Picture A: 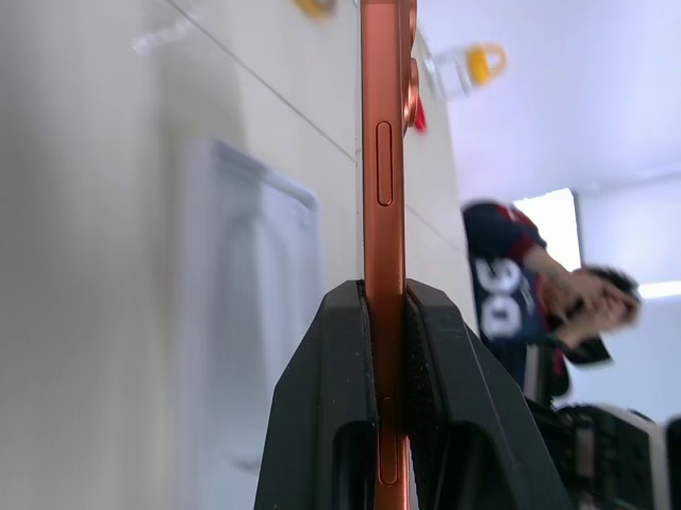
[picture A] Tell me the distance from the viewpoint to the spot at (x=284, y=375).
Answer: Approximately 2.7 inches
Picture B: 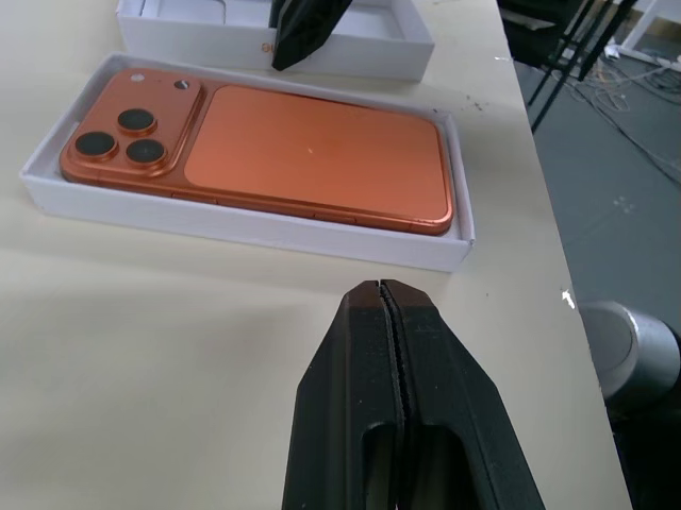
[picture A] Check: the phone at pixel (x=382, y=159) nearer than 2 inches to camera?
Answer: No
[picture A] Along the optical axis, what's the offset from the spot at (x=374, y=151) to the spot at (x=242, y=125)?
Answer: Approximately 6.5 inches
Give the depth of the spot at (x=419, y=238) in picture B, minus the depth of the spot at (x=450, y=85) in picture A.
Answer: -22.2 inches
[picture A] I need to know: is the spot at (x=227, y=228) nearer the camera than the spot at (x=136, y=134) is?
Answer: No
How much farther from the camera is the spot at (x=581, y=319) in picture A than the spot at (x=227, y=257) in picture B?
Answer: 31.1 inches
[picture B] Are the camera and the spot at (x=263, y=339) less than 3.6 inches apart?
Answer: No
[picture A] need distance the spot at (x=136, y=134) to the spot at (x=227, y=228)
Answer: Approximately 2.4 inches
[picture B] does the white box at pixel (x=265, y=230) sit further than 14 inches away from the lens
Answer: No
